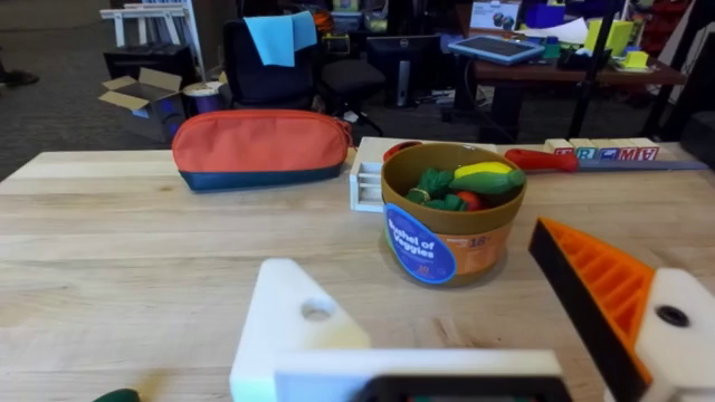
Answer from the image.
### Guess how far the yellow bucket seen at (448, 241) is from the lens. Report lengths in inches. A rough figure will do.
14 in

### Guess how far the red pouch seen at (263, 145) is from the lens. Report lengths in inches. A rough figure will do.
22 in

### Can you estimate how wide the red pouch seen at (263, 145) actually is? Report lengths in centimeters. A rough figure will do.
10 cm

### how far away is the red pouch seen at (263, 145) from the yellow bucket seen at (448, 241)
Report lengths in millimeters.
301 mm

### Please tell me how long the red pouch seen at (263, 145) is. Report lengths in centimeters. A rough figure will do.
24 cm

